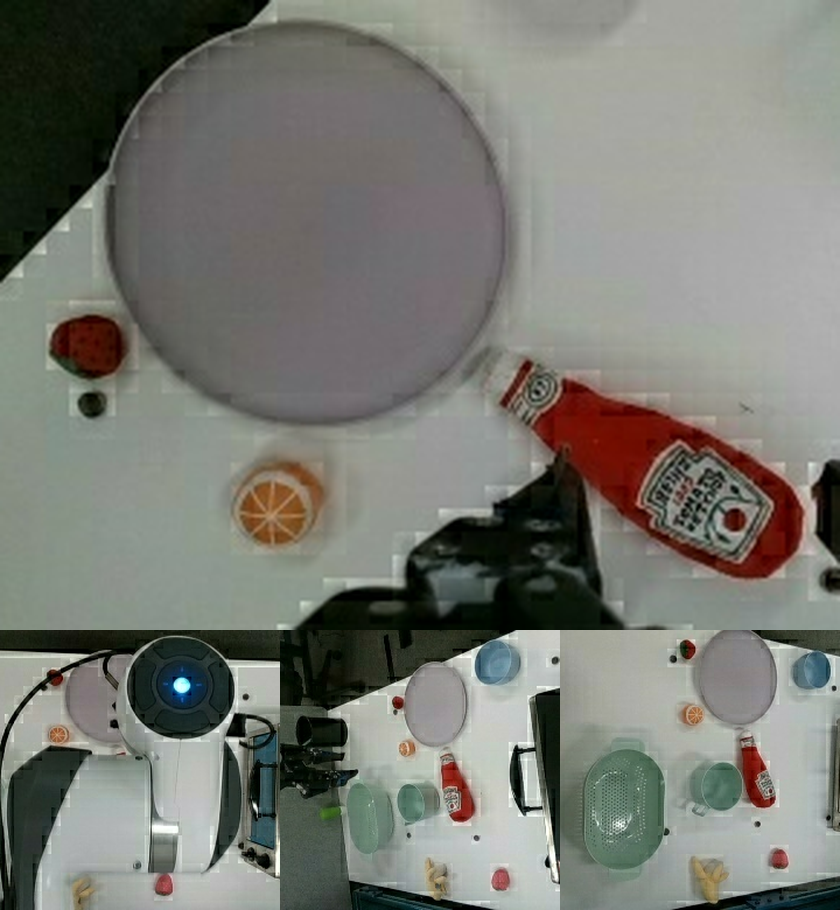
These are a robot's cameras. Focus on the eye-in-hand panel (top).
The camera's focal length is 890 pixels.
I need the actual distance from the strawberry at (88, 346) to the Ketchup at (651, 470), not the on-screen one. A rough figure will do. 35 cm
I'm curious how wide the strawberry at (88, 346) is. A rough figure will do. 4 cm
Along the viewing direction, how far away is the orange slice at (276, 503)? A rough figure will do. 54 cm
